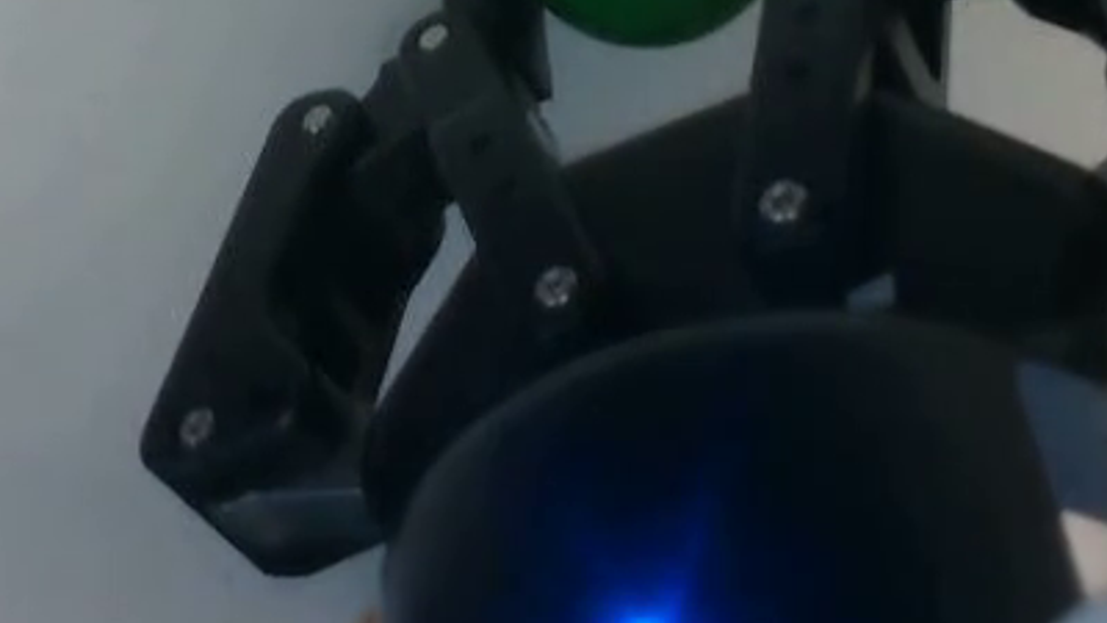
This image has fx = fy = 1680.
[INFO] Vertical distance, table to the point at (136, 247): 0.0 in.
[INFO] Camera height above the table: 11.9 in.
